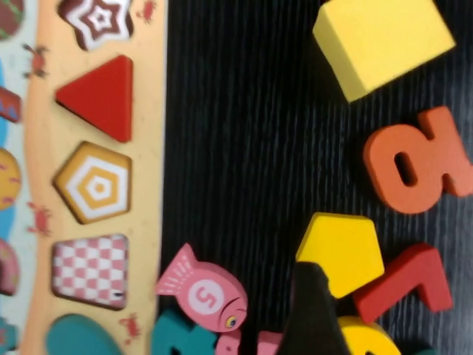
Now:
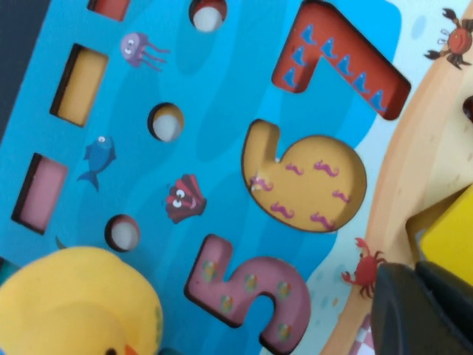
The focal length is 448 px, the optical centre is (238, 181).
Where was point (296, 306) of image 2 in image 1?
[11, 259]
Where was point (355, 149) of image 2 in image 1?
[5, 147]
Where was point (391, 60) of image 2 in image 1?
[3, 85]
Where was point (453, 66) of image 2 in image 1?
[39, 78]
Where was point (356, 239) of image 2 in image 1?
[28, 203]
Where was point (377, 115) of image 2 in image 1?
[9, 122]
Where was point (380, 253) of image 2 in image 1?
[45, 206]
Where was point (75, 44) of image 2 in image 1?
out of view
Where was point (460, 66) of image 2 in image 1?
[43, 76]
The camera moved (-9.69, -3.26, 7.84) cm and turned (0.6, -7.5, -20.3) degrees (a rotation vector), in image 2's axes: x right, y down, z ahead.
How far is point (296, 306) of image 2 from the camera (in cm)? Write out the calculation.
Match in image 1: (11, 259)
Lens distortion: small
With the camera's turn undone = (11, 259) rotated by (-0.6, 7.5, 20.3) degrees = (67, 190)
Disparity in x = 67 − 296 = -229 px
Pixels from centre = 67 − 238 = -171 px
Depth = (focal length × move right − pixels from centre × move ahead) ÷ disparity = (448 × (-9.69) − (-171) × 7.84) ÷ (-229) = (-4341.12 − (-1340.64)) ÷ (-229) = -3000.48 ÷ (-229) = 13.1 cm
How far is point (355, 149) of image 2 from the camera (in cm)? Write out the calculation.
Match in image 1: (5, 147)
Lens distortion: small
With the camera's turn undone = (5, 147) rotated by (-0.6, 7.5, 20.3) degrees = (98, 89)
Disparity in x = 98 − 355 = -257 px
Pixels from centre = 98 − 238 = -140 px
Depth = (focal length × move right − pixels from centre × move ahead) ÷ disparity = (448 × (-9.69) − (-140) × 7.84) ÷ (-257) = (-4341.12 − (-1097.6)) ÷ (-257) = -3243.52 ÷ (-257) = 12.6 cm
